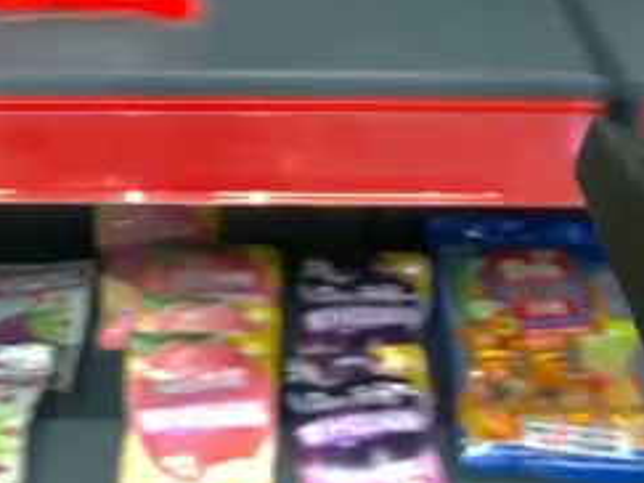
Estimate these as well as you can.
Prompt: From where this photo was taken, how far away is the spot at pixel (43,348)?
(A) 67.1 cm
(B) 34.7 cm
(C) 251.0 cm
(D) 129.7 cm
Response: A

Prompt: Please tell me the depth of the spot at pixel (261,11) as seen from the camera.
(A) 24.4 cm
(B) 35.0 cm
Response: B

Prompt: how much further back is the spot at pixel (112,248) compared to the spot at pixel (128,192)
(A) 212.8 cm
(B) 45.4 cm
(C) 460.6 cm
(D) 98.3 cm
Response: B

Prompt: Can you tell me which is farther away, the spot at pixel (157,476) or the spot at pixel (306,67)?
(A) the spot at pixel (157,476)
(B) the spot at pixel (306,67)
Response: A

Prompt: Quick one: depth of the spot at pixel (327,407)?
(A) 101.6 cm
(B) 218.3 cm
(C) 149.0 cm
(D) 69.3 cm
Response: D

